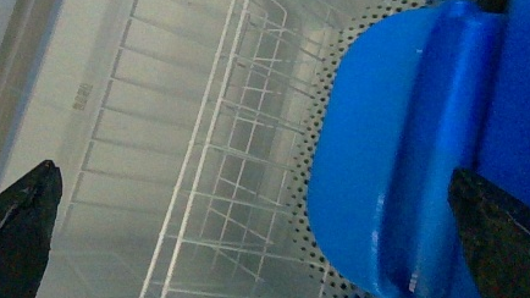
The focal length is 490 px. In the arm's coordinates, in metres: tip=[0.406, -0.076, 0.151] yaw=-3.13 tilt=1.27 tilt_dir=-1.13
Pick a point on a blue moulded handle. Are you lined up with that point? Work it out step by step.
Blue moulded handle: at (393, 156)
Spot straight below the gripper: (349, 208)
Gap right in the image ≈ 0.014 m
Gap up in the image ≈ 0.010 m
Image right, in the arm's axes = (cos(yaw), sin(yaw)) = (cos(-3.13), sin(-3.13)) = (-1.000, -0.012)
Image up, in the arm's axes = (-sin(yaw), cos(yaw)) = (0.012, -1.000)
Move = gap right × image right + gap up × image up = 0.014 × (-1.000, -0.012) + 0.010 × (0.012, -1.000) = (-0.014, -0.010) m
Target = tip + move = (0.406, -0.076) + (-0.014, -0.010) = (0.392, -0.086) m
Length of the move = √((-0.014)² + (-0.010)²) = 0.017 m
Lined up (within 0.02 m)? 0.017 < 0.02, so yes
